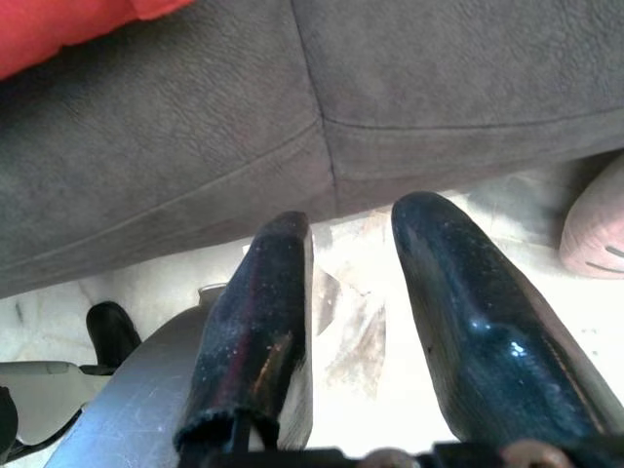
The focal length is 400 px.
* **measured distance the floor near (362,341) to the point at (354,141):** 19 in
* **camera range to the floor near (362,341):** 25 in
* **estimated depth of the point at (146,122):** 8 in
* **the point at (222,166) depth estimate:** 9 in
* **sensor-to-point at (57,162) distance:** 8 in
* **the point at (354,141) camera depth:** 9 in
